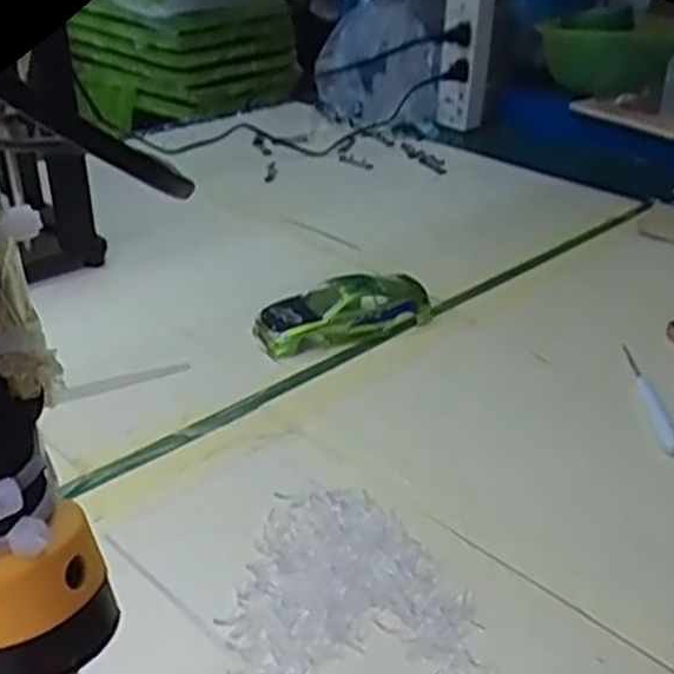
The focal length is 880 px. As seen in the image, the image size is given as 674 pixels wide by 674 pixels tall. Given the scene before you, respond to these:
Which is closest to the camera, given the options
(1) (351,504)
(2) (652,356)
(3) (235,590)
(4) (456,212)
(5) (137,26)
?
(3) (235,590)

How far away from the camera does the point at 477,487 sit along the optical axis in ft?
1.629

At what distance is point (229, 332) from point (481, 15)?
529 mm

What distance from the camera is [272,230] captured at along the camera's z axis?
81.5cm

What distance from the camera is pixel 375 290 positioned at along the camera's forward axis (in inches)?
25.08

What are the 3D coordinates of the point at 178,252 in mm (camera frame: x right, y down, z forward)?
(-137, -72, 760)

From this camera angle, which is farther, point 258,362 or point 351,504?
point 258,362

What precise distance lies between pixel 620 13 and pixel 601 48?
70 millimetres

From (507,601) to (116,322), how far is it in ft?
1.260

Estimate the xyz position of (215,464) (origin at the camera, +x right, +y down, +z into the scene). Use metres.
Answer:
(-0.071, 0.074, 0.507)

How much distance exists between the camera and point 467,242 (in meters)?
0.932

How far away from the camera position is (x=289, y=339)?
61.2cm

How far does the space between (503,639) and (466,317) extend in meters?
0.296

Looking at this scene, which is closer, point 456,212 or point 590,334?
point 590,334

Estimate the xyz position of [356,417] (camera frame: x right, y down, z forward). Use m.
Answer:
(0.012, 0.051, 0.547)

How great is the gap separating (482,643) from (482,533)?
78 mm

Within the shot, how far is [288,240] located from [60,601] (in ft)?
2.171

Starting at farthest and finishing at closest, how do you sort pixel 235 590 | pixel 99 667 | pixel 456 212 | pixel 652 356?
pixel 456 212 → pixel 652 356 → pixel 235 590 → pixel 99 667

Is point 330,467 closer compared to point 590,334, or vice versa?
point 330,467

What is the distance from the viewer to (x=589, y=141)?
3.160ft

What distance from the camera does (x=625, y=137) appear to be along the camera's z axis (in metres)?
0.906

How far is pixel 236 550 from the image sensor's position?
1.470 ft

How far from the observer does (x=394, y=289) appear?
65.8 centimetres
